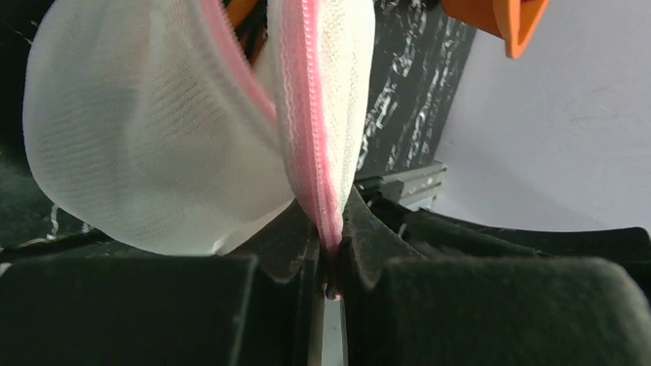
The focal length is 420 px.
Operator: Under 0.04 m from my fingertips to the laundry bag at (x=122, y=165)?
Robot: no
